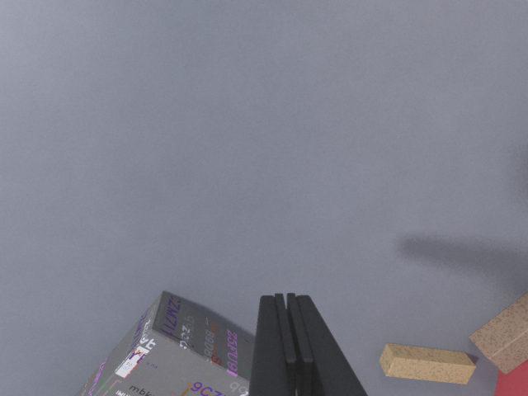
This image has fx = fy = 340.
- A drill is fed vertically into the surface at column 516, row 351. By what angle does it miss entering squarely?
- 0°
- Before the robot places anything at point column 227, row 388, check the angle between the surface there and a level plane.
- 0°
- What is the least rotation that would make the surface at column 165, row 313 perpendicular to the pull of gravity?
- 90°
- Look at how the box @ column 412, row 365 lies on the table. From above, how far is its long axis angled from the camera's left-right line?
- 13°
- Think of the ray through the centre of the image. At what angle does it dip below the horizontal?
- 68°
